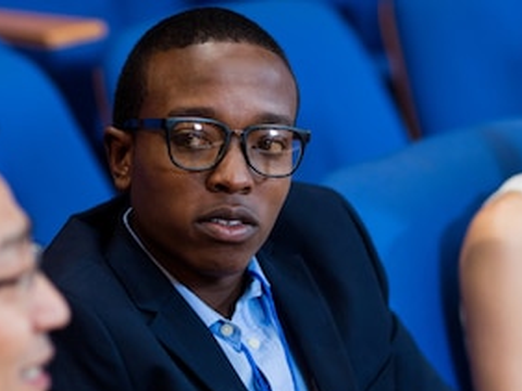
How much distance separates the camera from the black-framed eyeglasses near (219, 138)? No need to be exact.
2.3 m
